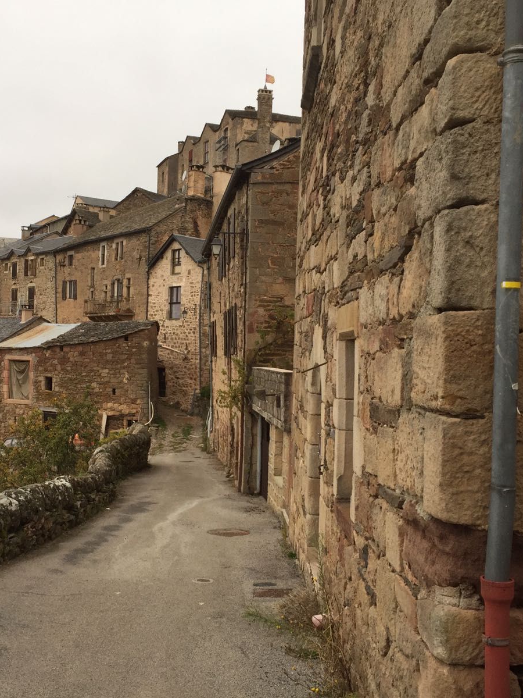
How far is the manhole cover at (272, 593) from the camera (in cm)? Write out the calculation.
Edges: (252, 592), (290, 592)
Real span ~ 34.0 cm
Span in the image = 290 - 252 = 38 px
Focal length ~ 670 px
Depth = focal length * real span / span in the image = 670 * 34.0 / 38 = 599.5 cm
